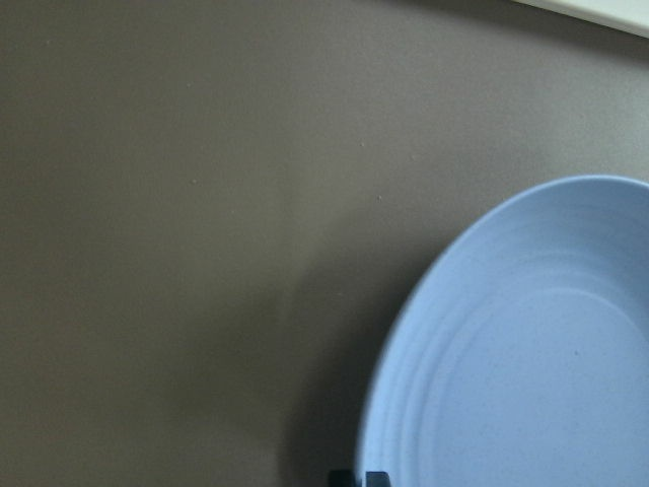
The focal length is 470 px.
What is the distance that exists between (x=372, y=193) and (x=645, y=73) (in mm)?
169

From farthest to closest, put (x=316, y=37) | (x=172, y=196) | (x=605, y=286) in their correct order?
(x=605, y=286)
(x=316, y=37)
(x=172, y=196)

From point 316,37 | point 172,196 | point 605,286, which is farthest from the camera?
point 605,286

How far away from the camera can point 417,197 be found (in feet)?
0.667

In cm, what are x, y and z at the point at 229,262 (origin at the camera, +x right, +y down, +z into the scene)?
(-3.6, 0.6, 18.0)

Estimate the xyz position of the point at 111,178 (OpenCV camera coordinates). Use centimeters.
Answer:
(-7.7, -2.5, 17.1)

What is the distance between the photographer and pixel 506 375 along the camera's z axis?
0.204 metres

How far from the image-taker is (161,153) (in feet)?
0.577

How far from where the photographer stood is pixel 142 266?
0.561ft

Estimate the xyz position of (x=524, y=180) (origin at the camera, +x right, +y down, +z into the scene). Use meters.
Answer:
(0.093, -0.031, 0.219)

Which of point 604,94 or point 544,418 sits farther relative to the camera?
point 604,94

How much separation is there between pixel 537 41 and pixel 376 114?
0.095 metres

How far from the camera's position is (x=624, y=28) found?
236mm

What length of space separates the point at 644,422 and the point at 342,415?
0.150 metres

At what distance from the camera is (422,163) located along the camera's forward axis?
0.205 metres

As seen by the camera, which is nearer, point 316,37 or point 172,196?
point 172,196

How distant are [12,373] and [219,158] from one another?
103 millimetres

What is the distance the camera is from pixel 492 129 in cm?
21.6

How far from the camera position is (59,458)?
6.25 inches

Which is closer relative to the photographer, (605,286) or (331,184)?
(331,184)

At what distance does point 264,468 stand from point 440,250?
113 mm

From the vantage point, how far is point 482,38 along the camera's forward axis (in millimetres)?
219

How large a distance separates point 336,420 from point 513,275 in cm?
9.8
